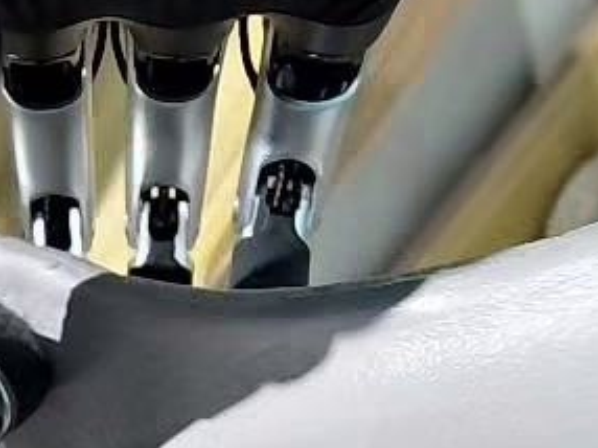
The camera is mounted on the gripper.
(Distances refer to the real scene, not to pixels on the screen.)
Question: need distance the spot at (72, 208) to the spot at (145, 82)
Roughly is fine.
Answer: 3 cm

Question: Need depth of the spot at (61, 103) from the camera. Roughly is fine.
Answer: 13 cm

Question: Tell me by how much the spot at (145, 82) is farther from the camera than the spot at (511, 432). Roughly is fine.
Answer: 3 cm

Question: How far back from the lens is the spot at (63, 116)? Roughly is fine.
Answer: 13 cm

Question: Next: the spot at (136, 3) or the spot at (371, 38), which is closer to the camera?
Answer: The spot at (136, 3)

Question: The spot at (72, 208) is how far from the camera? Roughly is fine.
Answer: 14 cm

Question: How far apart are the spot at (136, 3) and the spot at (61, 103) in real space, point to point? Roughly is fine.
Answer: 6 cm

